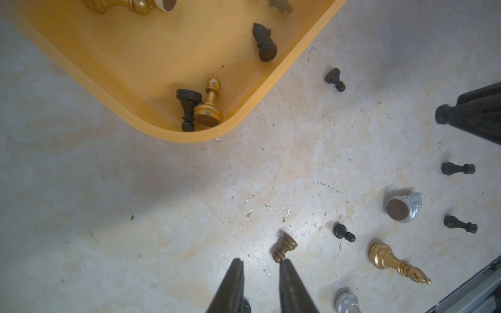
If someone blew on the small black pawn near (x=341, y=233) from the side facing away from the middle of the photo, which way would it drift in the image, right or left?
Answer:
Left.
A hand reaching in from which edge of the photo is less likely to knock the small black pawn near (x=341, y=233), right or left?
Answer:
Left.
